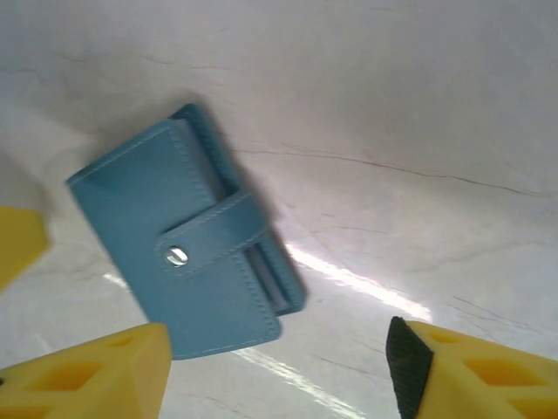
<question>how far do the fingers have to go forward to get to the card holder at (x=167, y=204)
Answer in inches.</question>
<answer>2.6 in</answer>
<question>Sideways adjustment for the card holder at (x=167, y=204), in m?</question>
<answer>left: 0.048 m</answer>
